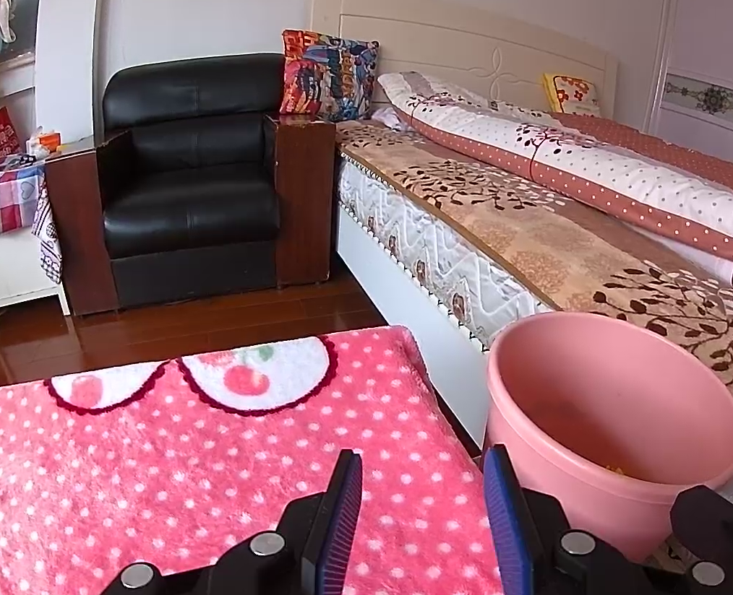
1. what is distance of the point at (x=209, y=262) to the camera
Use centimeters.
roughly 133 centimeters
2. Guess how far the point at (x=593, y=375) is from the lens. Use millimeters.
roughly 403 millimeters
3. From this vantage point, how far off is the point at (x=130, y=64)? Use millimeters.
roughly 1513 millimeters
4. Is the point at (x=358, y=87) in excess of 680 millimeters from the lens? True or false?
true
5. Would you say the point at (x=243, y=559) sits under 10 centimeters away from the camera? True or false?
true
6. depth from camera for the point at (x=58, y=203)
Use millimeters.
roughly 1080 millimeters
